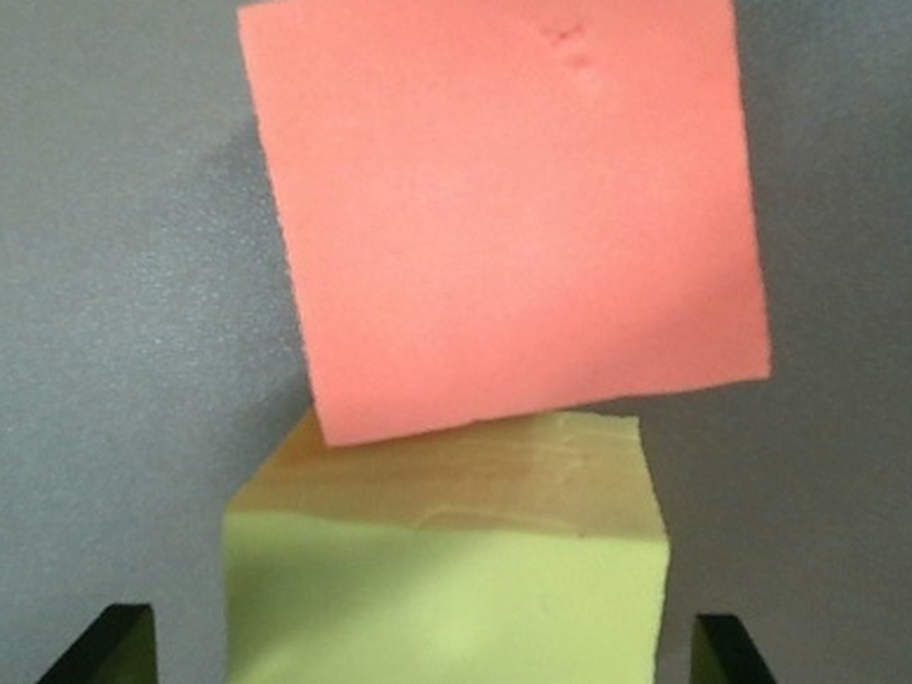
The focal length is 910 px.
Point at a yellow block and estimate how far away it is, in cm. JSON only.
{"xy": [445, 598], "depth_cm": 13.0}
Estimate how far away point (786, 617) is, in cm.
19.2
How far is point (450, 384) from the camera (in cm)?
12.4
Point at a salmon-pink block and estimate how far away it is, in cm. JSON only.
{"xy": [504, 142], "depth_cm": 11.7}
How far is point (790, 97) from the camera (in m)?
0.17
